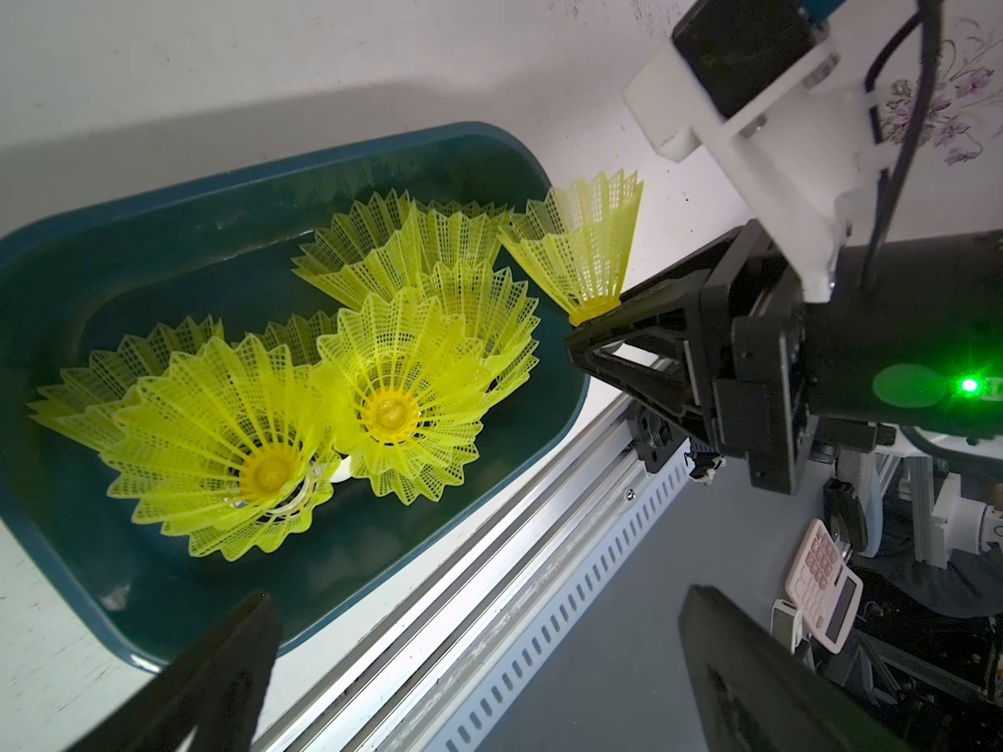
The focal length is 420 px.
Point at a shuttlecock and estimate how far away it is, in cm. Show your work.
Pixel: (223, 460)
Endpoints: (187, 354), (245, 551)
Size in pixels = √((245 − 187)² + (551 − 354)²) = 205 px
Physical size ≈ 7.4 cm
Distance = focal length × physical size / size in pixels = 420 × 7.4 / 205 = 15.2 cm
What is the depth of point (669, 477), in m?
0.416
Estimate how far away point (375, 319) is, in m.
0.167
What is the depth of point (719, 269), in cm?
15.5
